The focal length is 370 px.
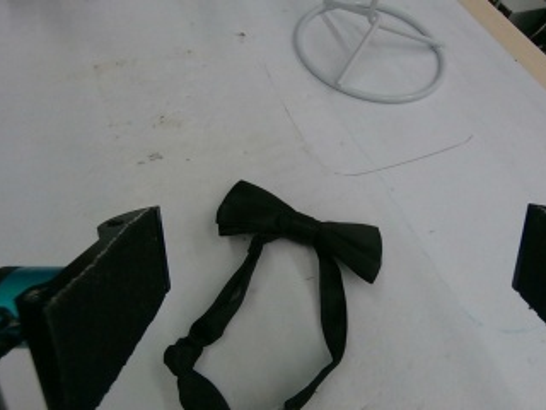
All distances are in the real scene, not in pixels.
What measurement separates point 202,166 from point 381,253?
0.416 ft

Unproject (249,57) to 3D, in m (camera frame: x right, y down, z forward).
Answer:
(-0.019, -0.122, 0.308)

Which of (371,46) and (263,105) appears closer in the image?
(263,105)

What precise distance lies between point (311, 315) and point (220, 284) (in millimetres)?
53

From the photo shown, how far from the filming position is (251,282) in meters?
0.21

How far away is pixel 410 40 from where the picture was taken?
340mm

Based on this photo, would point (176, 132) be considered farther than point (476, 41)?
No

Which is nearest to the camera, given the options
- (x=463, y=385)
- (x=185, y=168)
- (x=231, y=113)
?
(x=463, y=385)

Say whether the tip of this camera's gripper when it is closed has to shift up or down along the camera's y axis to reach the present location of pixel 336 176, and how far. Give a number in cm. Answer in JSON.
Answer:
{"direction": "up", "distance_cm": 2.6}

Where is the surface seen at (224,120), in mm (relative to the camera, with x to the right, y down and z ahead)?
(-34, -61, 270)

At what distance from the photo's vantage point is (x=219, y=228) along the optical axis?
0.21m

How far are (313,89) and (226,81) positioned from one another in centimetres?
6.8

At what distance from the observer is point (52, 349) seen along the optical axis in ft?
0.18

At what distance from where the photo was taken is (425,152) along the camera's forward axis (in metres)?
0.27

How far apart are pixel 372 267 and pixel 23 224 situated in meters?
0.20

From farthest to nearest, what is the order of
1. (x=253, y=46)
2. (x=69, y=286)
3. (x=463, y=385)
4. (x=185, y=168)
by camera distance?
1. (x=253, y=46)
2. (x=185, y=168)
3. (x=463, y=385)
4. (x=69, y=286)

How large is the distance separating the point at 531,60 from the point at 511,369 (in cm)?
33.5

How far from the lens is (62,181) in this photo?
0.771ft

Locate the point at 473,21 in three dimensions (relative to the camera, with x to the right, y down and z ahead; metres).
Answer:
(0.208, -0.190, 0.367)

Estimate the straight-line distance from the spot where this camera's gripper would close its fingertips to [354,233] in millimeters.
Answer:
109

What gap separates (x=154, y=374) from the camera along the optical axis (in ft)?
0.60

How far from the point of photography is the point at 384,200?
24.4 cm

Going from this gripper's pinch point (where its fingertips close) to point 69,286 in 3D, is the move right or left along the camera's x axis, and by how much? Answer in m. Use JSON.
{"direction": "left", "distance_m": 0.048}

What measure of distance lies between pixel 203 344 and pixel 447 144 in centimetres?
22.3

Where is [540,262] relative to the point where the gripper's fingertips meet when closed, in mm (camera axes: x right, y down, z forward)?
(41, 6, -35)

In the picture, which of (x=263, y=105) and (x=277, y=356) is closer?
(x=277, y=356)

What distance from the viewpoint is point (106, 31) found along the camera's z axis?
310 mm
